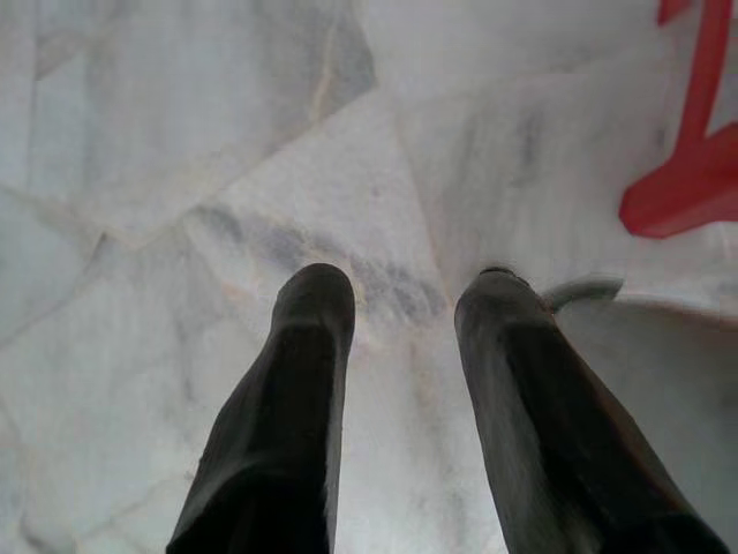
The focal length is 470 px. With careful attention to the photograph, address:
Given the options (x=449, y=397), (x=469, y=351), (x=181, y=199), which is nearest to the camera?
(x=469, y=351)

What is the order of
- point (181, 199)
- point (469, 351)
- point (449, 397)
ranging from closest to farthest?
point (469, 351) < point (449, 397) < point (181, 199)

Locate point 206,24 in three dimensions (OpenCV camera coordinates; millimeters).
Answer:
(-257, -391, 718)

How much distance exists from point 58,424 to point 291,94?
61.7 centimetres

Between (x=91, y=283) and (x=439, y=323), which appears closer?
(x=439, y=323)

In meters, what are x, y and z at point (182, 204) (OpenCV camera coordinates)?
(-0.286, -0.109, 0.702)

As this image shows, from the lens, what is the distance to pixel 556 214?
626mm

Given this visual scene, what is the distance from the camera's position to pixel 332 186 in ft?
2.19

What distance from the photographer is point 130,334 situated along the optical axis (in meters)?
0.70

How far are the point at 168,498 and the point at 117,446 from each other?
0.11 m

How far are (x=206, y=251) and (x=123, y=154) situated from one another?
0.21m

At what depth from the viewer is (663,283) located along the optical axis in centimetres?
60.5

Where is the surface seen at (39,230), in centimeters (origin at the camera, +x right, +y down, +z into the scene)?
(-53.3, -7.5, 74.1)

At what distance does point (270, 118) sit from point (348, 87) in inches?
4.90

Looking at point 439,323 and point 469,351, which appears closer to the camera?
point 469,351

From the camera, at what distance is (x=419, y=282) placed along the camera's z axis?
25.35 inches

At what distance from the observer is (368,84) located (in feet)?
2.21

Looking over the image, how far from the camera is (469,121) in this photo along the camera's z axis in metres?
0.65

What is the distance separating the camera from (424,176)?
25.68 inches

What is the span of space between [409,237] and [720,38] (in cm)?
40.7

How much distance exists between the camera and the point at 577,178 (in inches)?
24.64

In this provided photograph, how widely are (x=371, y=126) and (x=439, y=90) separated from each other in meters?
0.11

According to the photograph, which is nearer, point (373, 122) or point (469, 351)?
point (469, 351)
